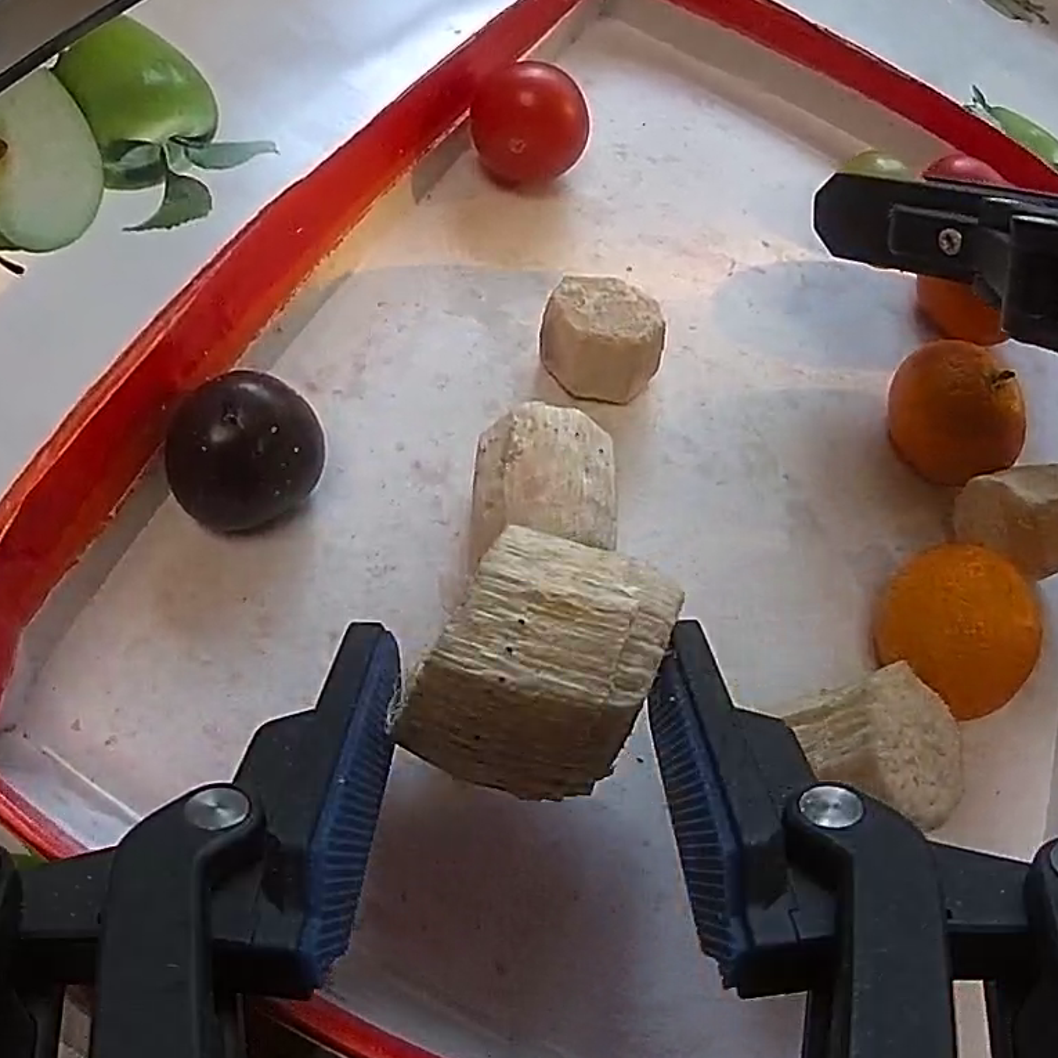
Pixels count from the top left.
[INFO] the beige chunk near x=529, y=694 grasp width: 2.6 cm
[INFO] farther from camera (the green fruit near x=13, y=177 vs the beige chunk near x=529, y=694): the green fruit
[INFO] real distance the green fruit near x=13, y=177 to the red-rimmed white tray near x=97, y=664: 11.3 cm
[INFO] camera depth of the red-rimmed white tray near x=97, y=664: 12.7 cm
